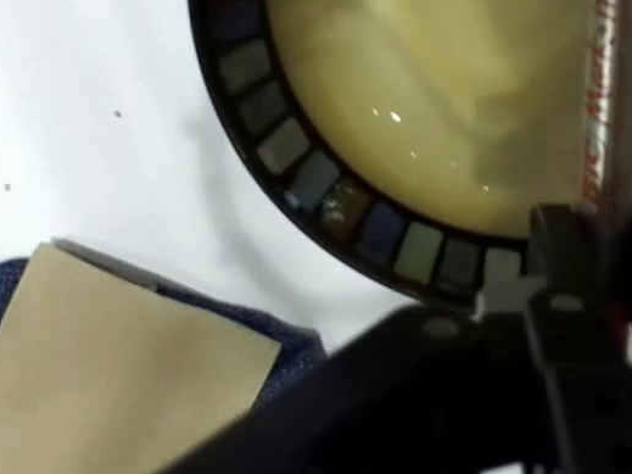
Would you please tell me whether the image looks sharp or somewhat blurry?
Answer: Somewhat blurry
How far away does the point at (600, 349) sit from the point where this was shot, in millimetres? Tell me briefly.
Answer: Its depth is about 114 mm.
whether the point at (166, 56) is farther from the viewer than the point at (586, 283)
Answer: yes
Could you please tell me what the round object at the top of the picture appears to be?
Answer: A bowl or dish with a patterned rim
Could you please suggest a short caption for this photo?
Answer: Gripper holding a marker above a tabletop
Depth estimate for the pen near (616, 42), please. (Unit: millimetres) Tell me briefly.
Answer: Approximately 153 mm.
